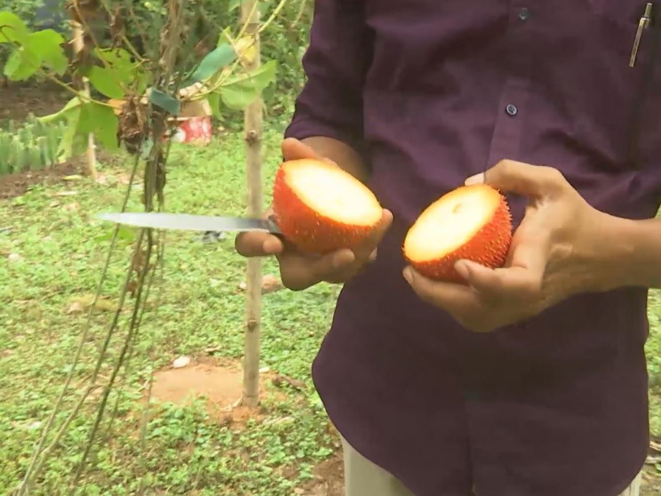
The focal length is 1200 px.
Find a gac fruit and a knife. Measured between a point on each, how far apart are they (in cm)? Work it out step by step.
Gac fruit: pixel (323, 206), depth ≈ 105.5 cm
Knife: pixel (190, 221), depth ≈ 99.9 cm
Difference across the image ≈ 10.6 cm
Depth difference = 105.5 - 99.9 = 5.6 cm
Distance = √(difference across the image² + depth difference²) = √(10.6² + 5.6²) = 12.0 cm
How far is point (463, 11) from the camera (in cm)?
107.8
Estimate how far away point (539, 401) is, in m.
1.09
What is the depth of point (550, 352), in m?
1.08
